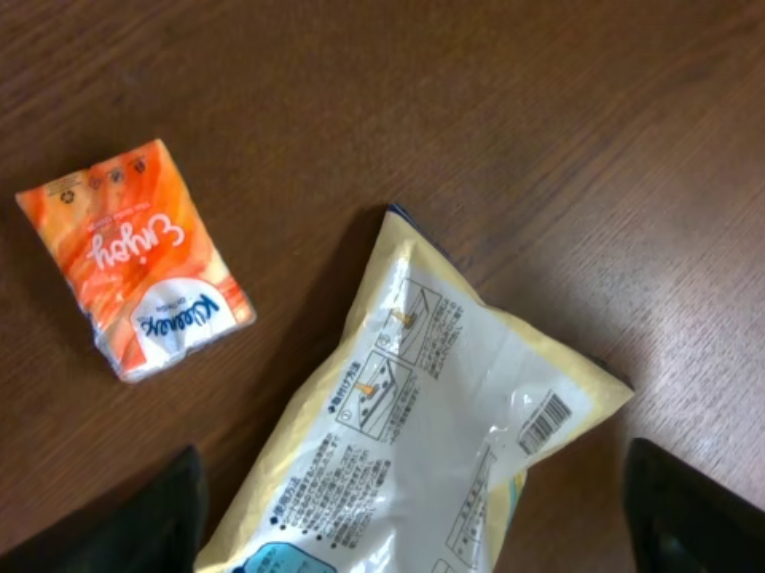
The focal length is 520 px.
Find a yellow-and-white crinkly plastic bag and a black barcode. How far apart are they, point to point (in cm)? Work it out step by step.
Yellow-and-white crinkly plastic bag: at (450, 397), depth ≈ 20.3 cm
Black barcode: at (552, 413), depth ≈ 20.4 cm
Difference across the image ≈ 4.1 cm
Depth difference = 20.4 - 20.3 = 0.1 cm
Straight-line distance = sqrt(difference across the image^2 + depth difference^2) = sqrt(4.1^2 + 0.1^2) = 4.1 cm
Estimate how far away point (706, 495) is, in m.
0.07
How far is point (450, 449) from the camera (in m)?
0.20
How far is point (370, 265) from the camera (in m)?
0.22
